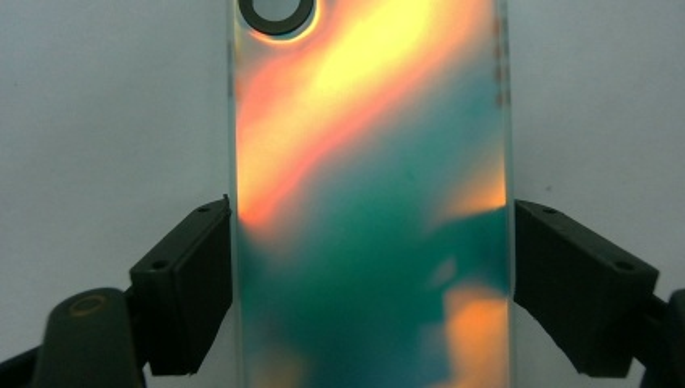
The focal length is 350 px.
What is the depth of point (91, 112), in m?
0.104
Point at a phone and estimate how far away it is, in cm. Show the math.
Position in the image: (372, 143)
Edges: (231, 195), (508, 192)
Size in pixels = sqrt((508 - 231)^2 + (195 - 192)^2) = 277 px
Actual size: about 6.9 cm
Depth = focal length * actual size / size in pixels = 350 * 6.9 / 277 = 8.7 cm
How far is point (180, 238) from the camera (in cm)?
7.0
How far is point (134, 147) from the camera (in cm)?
10.4
